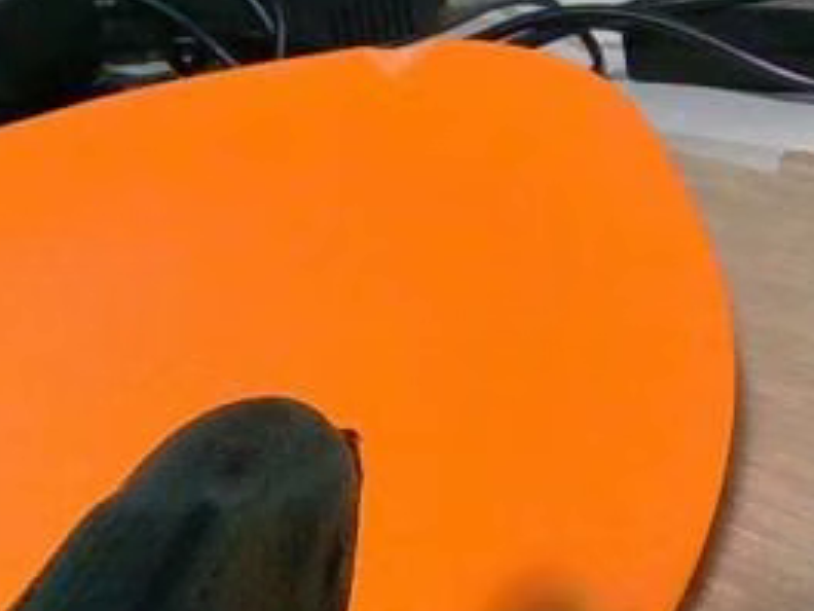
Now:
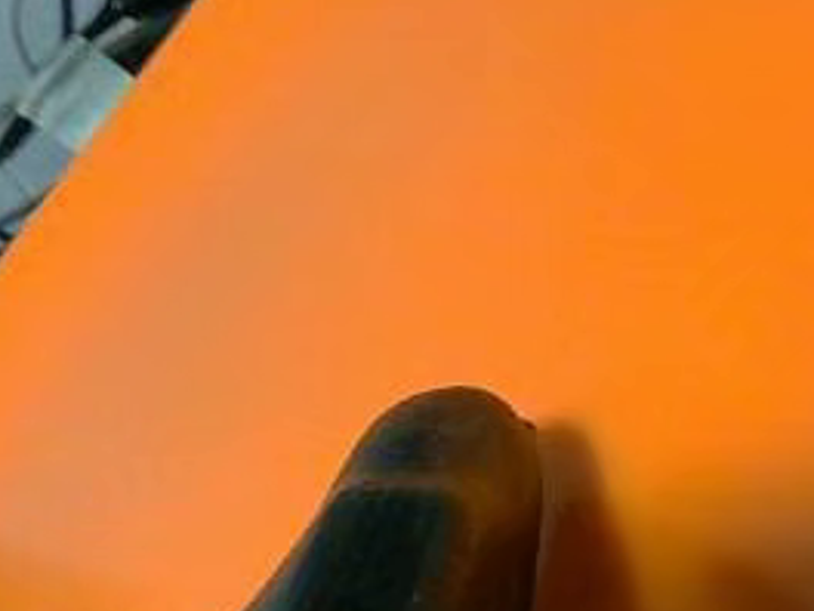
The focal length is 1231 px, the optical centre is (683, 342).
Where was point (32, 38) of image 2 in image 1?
out of view
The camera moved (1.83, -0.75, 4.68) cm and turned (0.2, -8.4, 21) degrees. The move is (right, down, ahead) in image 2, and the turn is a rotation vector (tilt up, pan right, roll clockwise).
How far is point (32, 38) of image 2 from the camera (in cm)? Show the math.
Same point in image 1: out of view, so can't triangulate
Estimated depth ≈ 65.9 cm
